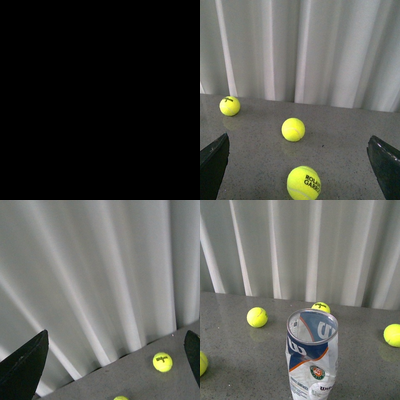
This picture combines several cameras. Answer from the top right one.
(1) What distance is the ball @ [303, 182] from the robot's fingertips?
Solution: That's about 23.8 cm.
